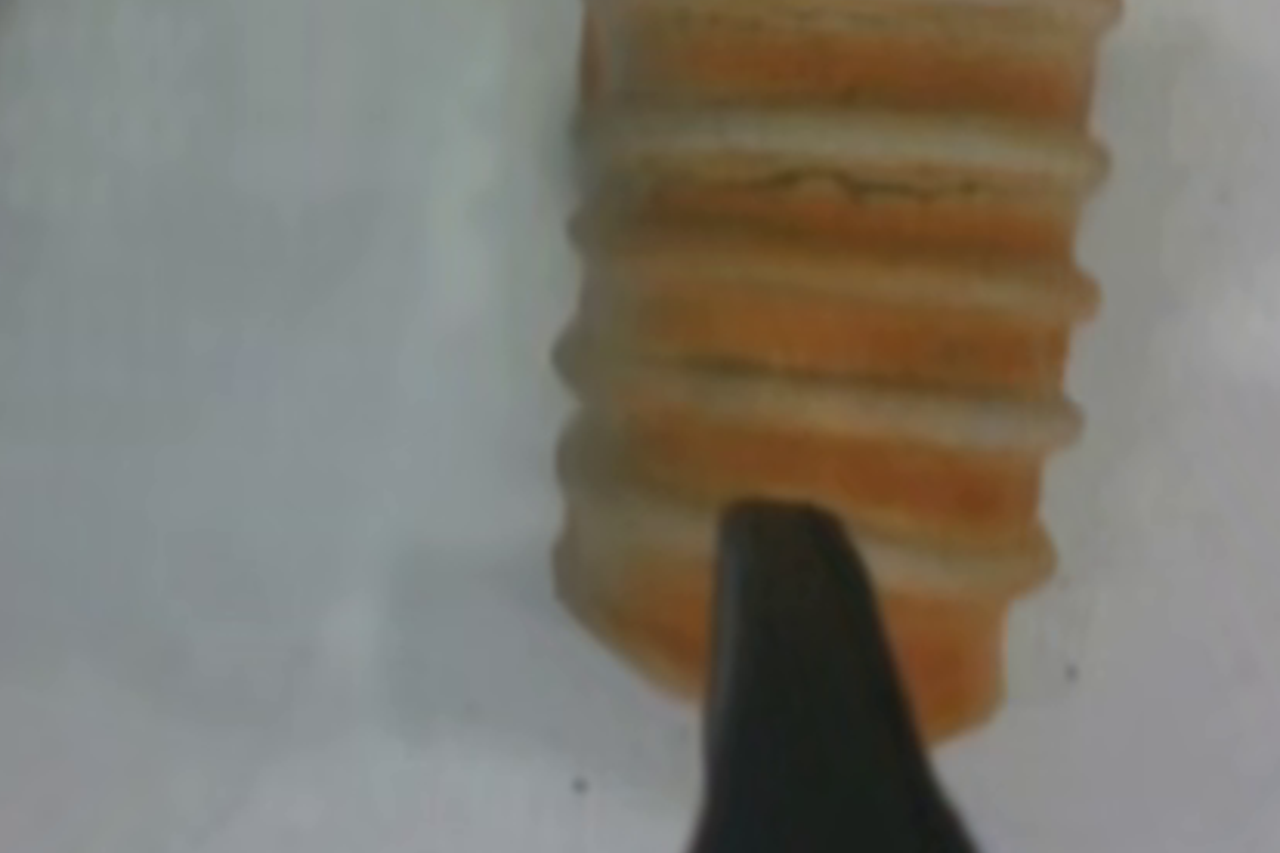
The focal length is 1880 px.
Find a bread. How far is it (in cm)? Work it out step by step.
Pixel: (851, 1)
Edge pixels: (582, 107), (1103, 148)
Span in pixels = sqrt((1103 - 582)^2 + (148 - 107)^2) = 523 px
Actual span ≈ 6.3 cm
Distance from the camera = focal length * actual span / span in pixels = 1880 * 6.3 / 523 = 22.6 cm
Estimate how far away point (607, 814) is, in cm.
25.6
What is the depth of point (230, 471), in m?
0.26
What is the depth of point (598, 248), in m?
0.23
